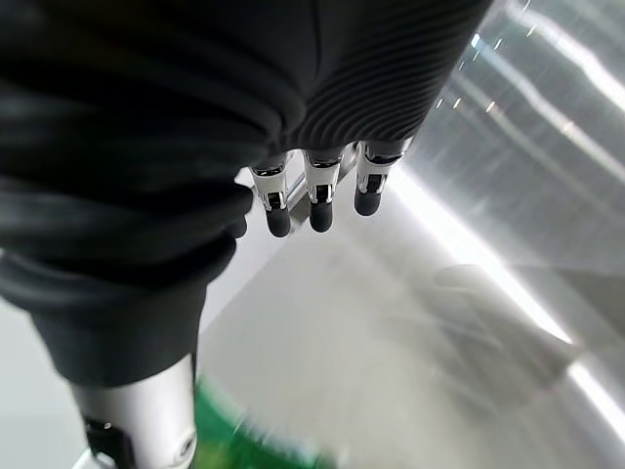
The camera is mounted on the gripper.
Question: The point at (187, 316) and the point at (365, 198): which is further from the camera? Reply in plain English.
Answer: The point at (365, 198) is farther.

Question: Camera-wise, the point at (140, 433) or the point at (69, 426), which is closer? Reply in plain English.
Answer: The point at (140, 433) is nearer.

Question: Depth of the point at (457, 30) from the viewer? Roughly is fine. Reply in plain English.
Answer: Approximately 6 cm.

